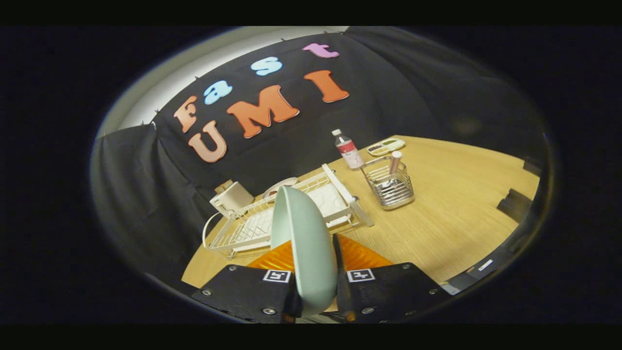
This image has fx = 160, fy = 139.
Prompt: Where in the image can you see a red label?
Response: (347,148)

